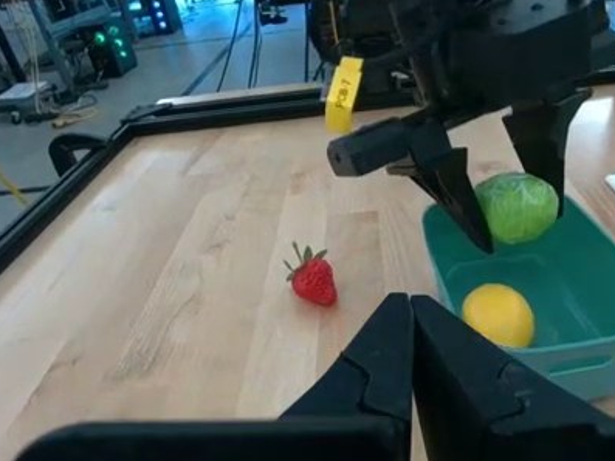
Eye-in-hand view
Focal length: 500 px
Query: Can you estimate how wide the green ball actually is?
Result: About 1.7 inches.
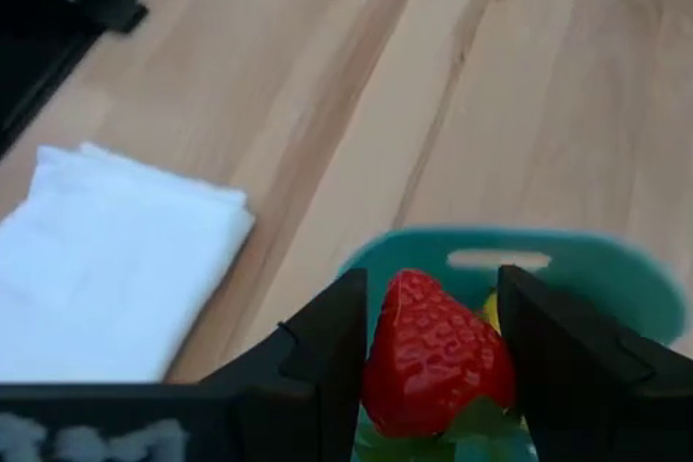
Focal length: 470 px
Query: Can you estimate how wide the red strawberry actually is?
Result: About 1.0 inches.
